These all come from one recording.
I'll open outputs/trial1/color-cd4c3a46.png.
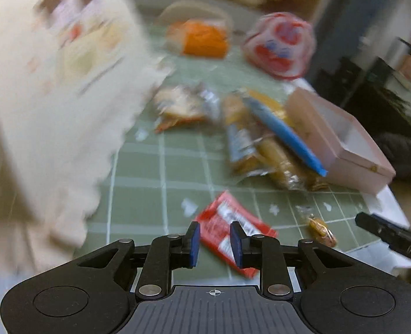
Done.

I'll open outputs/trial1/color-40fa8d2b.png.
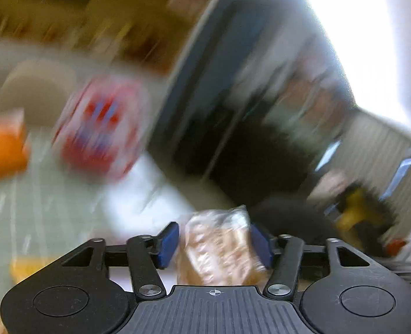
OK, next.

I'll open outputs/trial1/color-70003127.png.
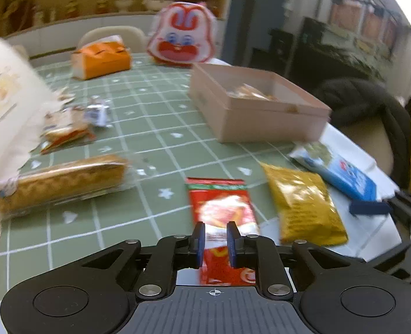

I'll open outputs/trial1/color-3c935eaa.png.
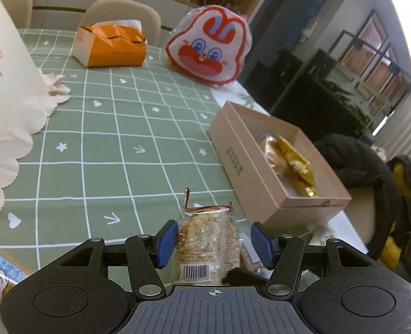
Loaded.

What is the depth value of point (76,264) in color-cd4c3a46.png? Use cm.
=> 6.8 centimeters from the camera.
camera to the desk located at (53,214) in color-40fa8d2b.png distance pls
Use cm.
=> It's 30.8 centimeters away.
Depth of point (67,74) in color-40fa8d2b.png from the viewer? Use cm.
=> It's roughly 93.5 centimeters from the lens.
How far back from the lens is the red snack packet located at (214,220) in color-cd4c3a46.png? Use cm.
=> It's roughly 19.8 centimeters from the lens.
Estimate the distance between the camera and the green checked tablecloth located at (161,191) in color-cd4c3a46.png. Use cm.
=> The green checked tablecloth located at (161,191) in color-cd4c3a46.png sits about 20.7 centimeters away.
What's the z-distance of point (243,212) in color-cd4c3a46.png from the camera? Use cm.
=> Estimated at 21.4 centimeters.
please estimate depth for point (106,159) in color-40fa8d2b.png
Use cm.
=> I'd estimate 44.4 centimeters.
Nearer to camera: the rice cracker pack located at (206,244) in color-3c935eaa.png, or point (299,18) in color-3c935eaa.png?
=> The nearer one is the rice cracker pack located at (206,244) in color-3c935eaa.png.
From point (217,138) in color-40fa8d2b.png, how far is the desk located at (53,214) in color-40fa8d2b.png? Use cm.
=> Approximately 215.4 centimeters.
